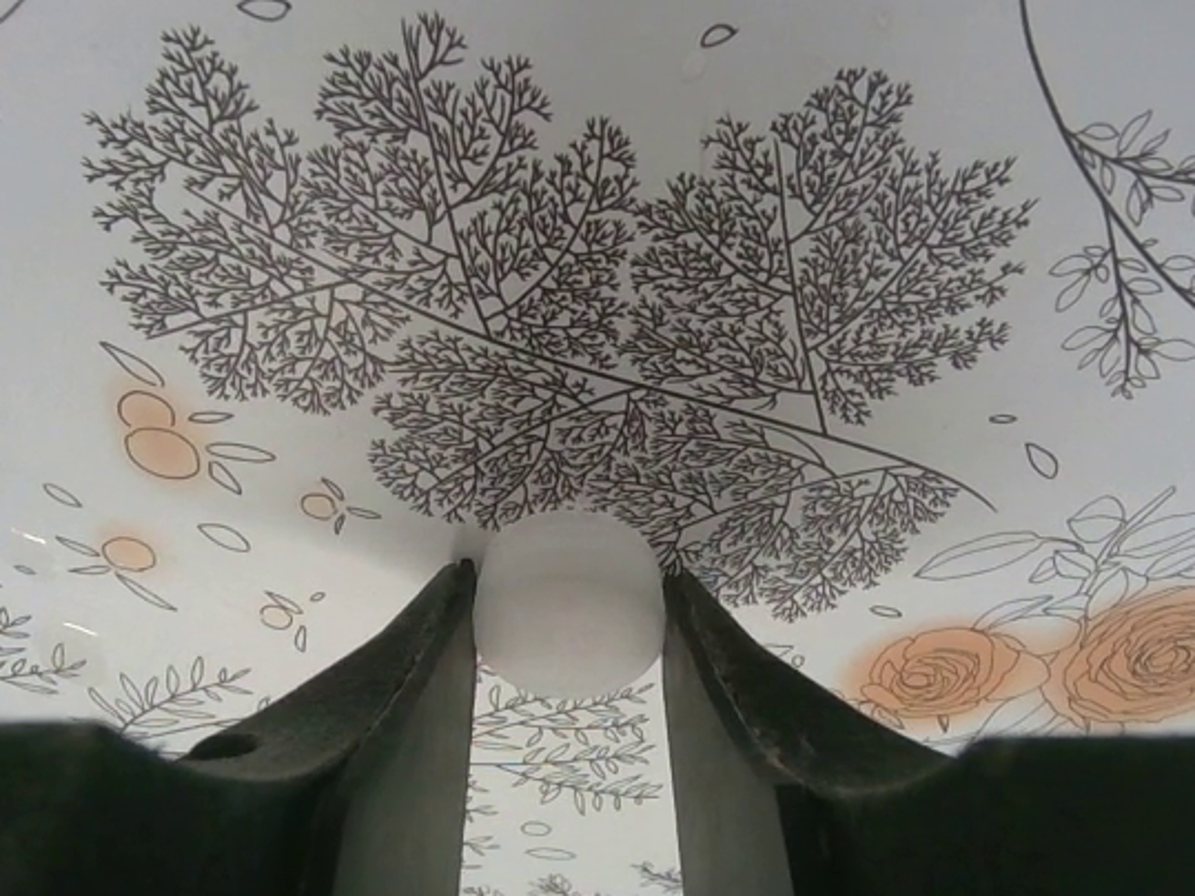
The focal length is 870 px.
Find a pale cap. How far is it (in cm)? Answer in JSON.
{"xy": [566, 591], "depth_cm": 13.3}
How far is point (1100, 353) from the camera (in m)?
0.123
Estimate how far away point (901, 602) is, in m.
0.153
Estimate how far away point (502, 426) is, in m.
0.131
